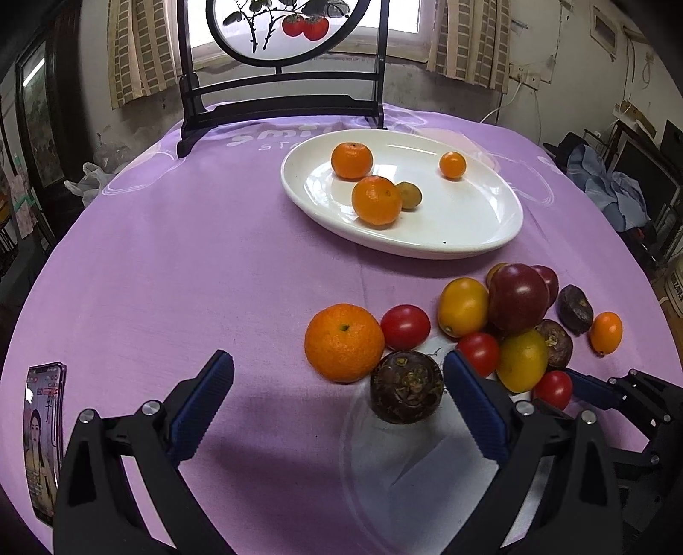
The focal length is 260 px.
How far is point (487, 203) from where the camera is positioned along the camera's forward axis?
0.256 m

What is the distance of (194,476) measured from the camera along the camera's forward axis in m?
0.100

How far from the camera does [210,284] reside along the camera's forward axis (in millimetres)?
186

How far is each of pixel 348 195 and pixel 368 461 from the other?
22.9cm

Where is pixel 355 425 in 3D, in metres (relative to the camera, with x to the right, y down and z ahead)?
(0.010, 0.079, 0.129)

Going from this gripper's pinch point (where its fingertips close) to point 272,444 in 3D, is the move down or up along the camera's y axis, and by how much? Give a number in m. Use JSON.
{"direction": "down", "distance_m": 0.053}

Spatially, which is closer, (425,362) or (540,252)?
(425,362)

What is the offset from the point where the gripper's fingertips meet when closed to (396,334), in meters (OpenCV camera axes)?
(0.034, -0.005, 0.015)

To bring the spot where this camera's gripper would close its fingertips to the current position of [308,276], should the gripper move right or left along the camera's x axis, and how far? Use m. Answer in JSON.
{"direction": "left", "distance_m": 0.021}

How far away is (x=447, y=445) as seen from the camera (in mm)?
119

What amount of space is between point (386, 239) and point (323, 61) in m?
1.000

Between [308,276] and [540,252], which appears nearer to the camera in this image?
[308,276]

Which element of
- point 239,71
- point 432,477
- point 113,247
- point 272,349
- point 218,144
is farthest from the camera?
point 239,71

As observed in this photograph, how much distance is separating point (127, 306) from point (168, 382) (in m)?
0.086

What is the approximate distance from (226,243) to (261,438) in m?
0.161

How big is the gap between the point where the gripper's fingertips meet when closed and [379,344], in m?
0.023

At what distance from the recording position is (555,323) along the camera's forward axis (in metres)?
0.145

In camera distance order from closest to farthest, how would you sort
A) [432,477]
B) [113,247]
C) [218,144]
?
[432,477], [113,247], [218,144]

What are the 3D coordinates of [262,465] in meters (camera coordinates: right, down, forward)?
(-0.040, 0.099, 0.111)

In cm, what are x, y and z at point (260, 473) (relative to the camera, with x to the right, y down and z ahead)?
(-4.1, 10.2, 10.8)

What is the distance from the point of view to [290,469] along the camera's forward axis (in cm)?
11.1

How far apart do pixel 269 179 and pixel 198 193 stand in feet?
0.287

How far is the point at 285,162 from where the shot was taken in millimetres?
242

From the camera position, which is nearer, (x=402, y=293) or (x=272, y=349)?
(x=272, y=349)

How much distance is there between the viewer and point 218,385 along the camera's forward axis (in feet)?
0.309

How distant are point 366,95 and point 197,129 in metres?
0.764

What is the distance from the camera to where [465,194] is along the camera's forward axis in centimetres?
27.1
